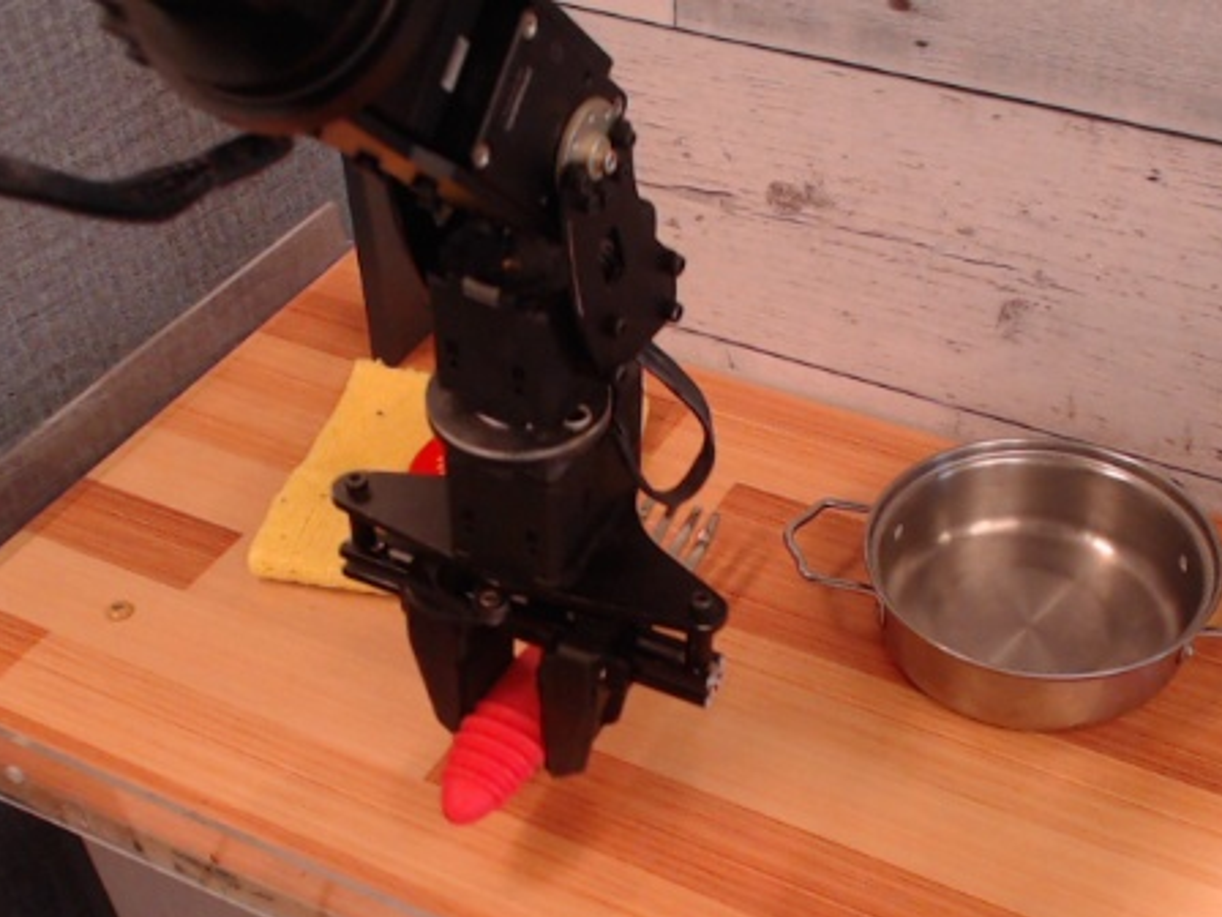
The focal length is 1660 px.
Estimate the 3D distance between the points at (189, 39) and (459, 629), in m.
0.198
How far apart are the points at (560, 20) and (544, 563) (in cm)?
13.2
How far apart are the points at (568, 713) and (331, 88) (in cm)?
20.0
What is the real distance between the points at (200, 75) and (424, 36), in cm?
3.1
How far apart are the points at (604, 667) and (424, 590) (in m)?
0.049
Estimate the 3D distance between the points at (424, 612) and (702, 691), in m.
0.071
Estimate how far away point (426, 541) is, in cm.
39.0
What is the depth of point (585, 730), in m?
0.407
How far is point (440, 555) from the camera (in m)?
0.390
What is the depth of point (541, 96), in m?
0.277
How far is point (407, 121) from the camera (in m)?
0.256
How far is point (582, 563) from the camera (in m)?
0.388
